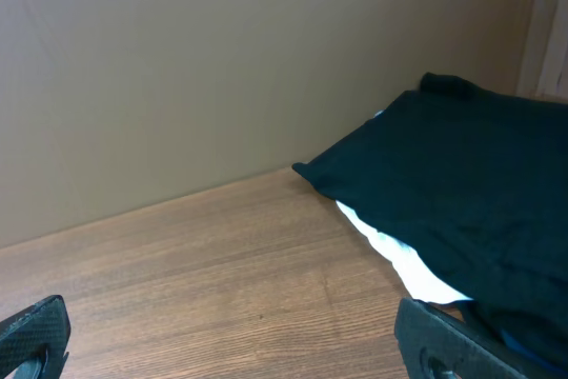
**Question:** The dark fabric near [454, 170], left of the hand or right of it?
Options: left | right
**Answer:** right

**Question:** How much does the wrist need to advance for the fingertips to be even with the dark fabric near [454, 170]?
Options: 1380 mm | 291 mm | 3005 mm | 634 mm
**Answer:** 291 mm

